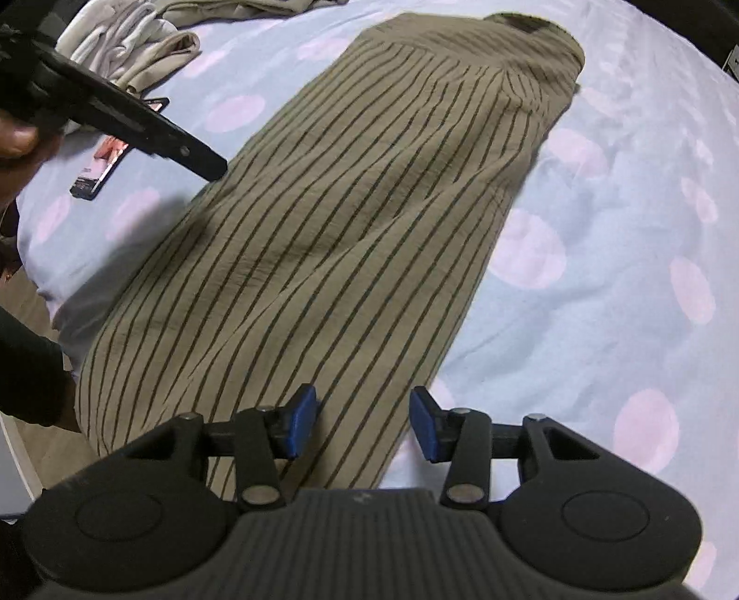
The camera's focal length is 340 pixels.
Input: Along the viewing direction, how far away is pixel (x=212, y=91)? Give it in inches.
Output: 13.8 in.
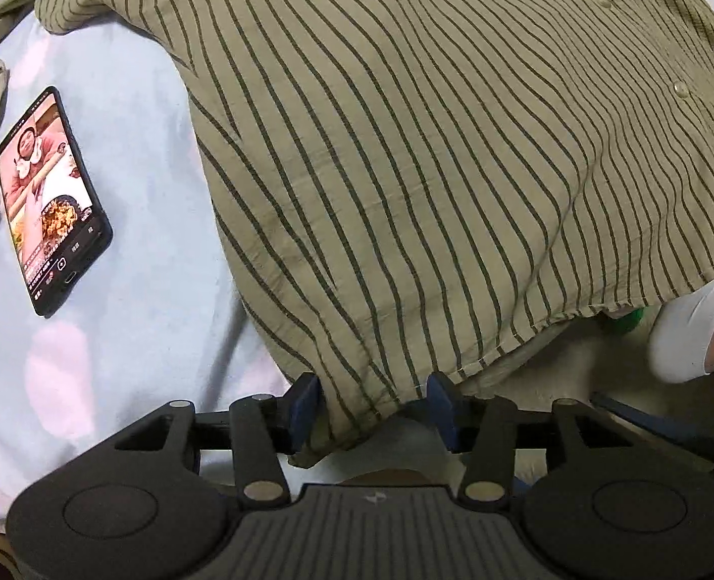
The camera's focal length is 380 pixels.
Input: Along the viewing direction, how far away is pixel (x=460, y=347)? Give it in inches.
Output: 6.2 in.
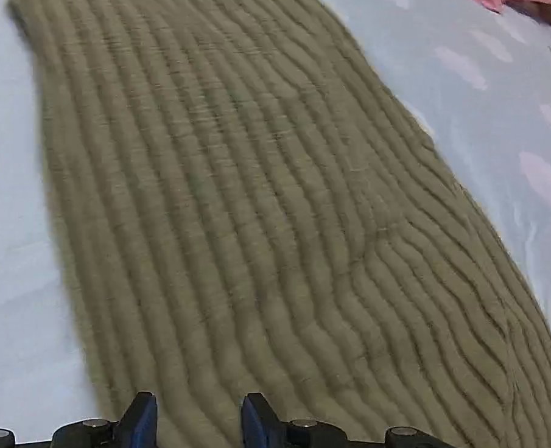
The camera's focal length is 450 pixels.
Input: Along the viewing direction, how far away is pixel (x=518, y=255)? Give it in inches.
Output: 10.6 in.
